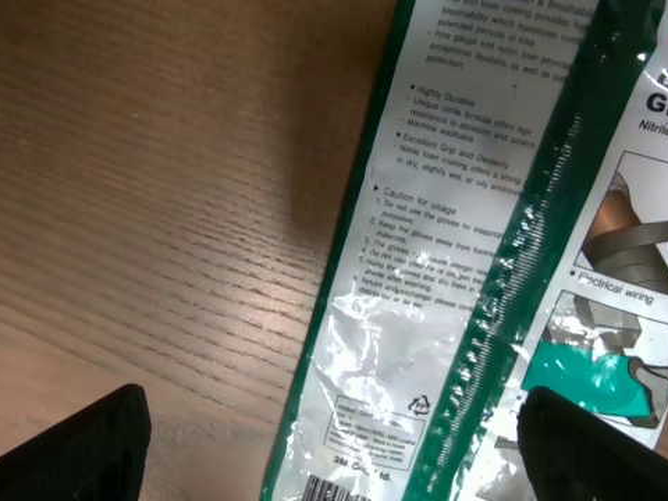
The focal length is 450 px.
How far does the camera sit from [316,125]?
158 millimetres

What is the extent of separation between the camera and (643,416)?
16.2 centimetres

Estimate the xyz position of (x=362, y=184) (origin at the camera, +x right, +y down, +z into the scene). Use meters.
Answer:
(0.010, -0.023, 0.159)

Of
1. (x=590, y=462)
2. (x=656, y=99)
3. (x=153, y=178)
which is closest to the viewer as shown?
(x=590, y=462)

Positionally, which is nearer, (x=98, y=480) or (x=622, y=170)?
(x=98, y=480)

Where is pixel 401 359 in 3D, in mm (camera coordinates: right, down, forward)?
(25, 40, 166)

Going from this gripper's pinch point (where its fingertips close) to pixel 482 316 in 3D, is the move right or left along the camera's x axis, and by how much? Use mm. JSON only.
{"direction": "right", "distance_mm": 54}

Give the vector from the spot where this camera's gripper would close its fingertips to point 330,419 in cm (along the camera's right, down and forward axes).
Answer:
(0.0, 3.5, 8.7)

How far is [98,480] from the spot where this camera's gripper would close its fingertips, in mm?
44

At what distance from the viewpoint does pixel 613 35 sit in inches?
5.52

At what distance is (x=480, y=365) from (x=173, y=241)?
0.123m

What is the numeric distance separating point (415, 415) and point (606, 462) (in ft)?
0.357

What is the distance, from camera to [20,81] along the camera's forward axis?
0.531 ft

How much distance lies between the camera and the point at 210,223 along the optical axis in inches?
6.66

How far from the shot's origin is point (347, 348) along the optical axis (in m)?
0.171

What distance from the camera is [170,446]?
194 millimetres

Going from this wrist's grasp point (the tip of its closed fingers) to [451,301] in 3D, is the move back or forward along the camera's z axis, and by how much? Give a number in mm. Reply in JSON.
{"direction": "forward", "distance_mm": 64}

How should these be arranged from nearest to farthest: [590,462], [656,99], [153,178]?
[590,462], [656,99], [153,178]

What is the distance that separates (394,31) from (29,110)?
13.4 cm

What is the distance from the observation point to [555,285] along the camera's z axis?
0.506ft

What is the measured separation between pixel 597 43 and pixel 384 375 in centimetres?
13.1

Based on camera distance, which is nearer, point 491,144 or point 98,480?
point 98,480

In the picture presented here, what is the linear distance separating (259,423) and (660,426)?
0.153 m

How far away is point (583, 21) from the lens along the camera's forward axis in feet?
0.470

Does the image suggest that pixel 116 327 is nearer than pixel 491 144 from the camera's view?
No

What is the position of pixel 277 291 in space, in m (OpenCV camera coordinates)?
(-0.022, 0.016, 0.174)

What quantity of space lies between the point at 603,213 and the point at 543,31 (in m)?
0.063
